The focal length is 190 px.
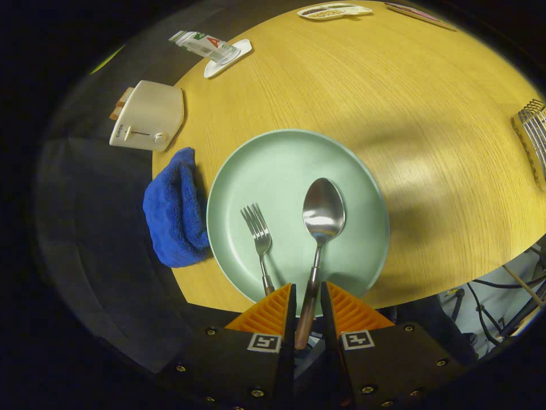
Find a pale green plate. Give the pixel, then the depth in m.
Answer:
(280, 162), 0.184 m

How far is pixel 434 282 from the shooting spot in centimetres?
9.7

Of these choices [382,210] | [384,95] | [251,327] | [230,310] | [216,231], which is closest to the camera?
[251,327]

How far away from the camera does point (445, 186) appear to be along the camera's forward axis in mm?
102

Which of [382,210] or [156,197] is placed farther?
[156,197]

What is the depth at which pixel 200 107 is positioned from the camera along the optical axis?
0.32 m

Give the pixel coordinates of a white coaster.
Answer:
[243,50]

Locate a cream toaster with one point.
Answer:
(147, 116)

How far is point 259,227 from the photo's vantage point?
0.20 meters

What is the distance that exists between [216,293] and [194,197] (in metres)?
0.18

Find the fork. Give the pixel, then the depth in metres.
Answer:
(259, 236), 0.197 metres

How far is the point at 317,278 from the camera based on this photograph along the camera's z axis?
146mm

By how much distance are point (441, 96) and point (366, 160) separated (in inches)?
5.05

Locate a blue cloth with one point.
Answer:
(175, 210)

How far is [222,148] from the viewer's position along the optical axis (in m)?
0.26

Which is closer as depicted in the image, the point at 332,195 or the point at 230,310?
the point at 332,195

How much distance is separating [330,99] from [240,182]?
0.15m

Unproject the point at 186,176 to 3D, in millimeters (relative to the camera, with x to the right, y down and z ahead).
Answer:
(-125, -47, 245)

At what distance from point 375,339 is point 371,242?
93 millimetres

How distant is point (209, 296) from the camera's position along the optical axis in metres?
0.28

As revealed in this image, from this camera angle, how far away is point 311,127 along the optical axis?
0.18m

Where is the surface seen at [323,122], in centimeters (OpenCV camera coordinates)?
(4.8, -10.0, 17.3)

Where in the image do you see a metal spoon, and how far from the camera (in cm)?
(323, 212), 15.3 cm
